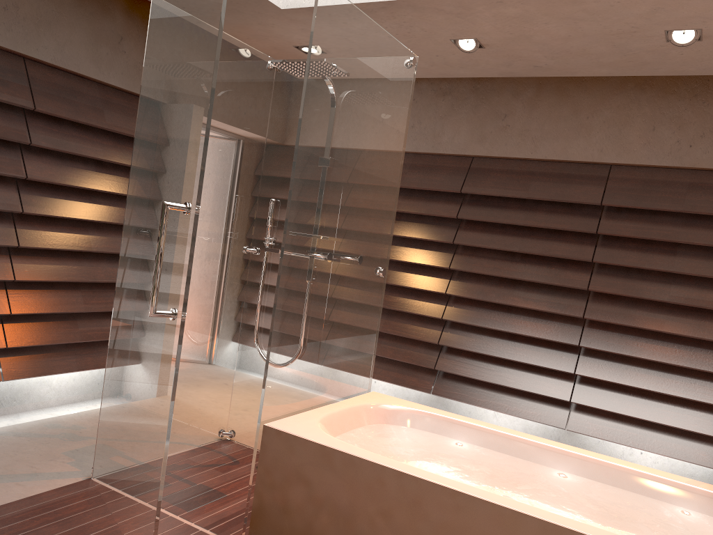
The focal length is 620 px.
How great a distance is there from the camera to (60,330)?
375 cm

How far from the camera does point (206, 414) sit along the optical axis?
3430 millimetres

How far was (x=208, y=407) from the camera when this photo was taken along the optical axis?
11.3 ft

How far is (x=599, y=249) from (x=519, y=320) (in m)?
0.72

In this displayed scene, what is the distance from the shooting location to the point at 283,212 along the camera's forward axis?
3450 millimetres

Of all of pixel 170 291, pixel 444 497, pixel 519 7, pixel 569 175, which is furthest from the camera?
pixel 569 175

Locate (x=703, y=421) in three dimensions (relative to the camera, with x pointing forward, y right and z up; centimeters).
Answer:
(376, 212, -94)

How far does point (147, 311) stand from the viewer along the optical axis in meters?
2.38

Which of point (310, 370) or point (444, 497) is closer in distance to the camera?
point (444, 497)

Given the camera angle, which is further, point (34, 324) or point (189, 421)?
point (34, 324)

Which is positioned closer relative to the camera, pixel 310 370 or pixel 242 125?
pixel 310 370

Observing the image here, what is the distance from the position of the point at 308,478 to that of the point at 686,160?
3.14m

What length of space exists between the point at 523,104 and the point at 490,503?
3226mm

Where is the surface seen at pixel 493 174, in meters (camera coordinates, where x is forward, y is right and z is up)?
(4.51, 1.00, 0.68)

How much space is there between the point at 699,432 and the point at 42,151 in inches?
167

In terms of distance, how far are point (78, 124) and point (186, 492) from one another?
2282 mm

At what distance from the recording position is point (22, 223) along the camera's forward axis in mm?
3483

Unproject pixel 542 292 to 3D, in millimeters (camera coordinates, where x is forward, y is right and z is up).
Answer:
(4291, 1289, -177)

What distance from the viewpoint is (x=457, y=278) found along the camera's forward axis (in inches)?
181

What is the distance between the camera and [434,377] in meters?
4.66

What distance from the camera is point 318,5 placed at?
2.32 m

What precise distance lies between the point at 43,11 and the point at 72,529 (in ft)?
8.93

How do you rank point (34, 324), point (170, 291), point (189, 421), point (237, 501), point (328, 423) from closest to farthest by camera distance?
point (170, 291) → point (328, 423) → point (237, 501) → point (189, 421) → point (34, 324)
